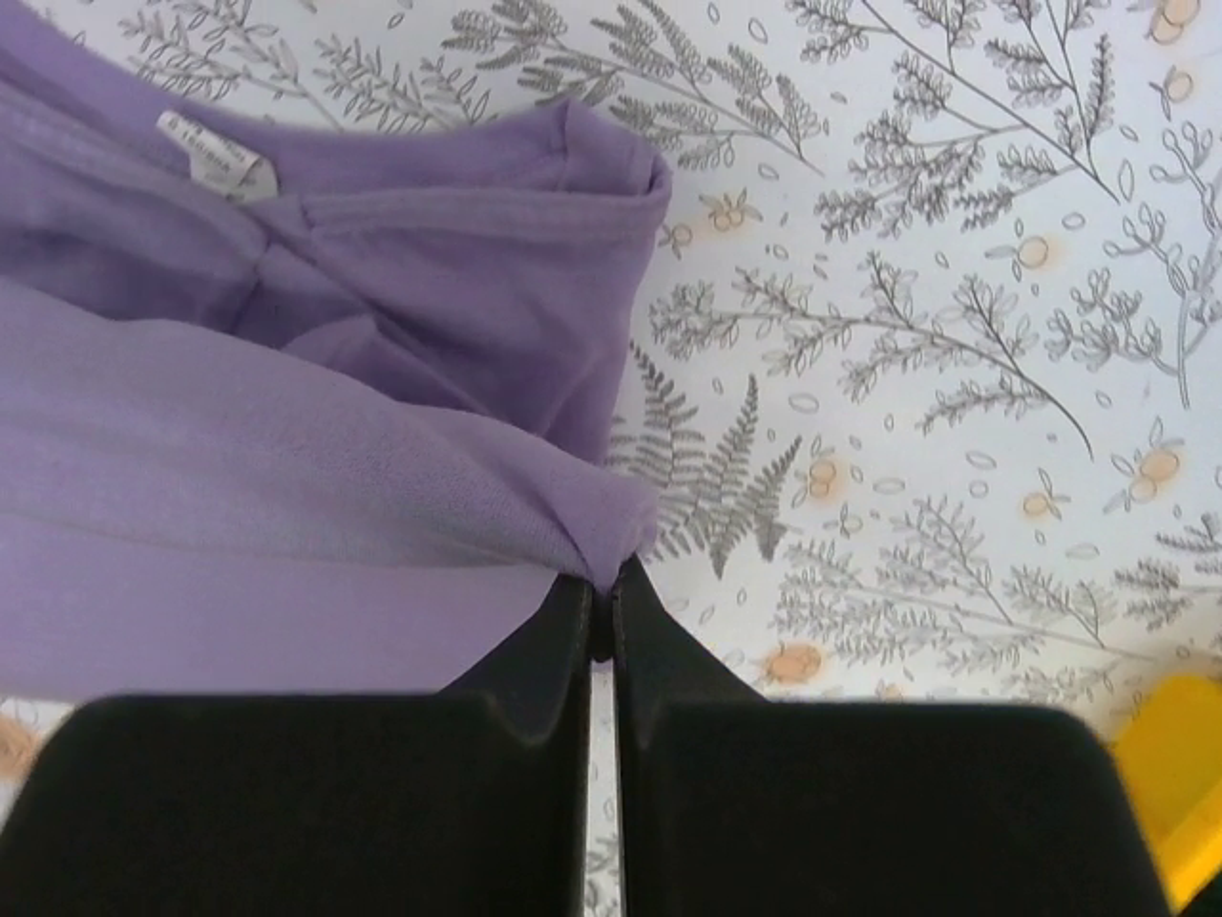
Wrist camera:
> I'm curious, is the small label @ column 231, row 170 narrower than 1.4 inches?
Yes
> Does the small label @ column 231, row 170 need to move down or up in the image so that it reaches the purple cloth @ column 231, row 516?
down
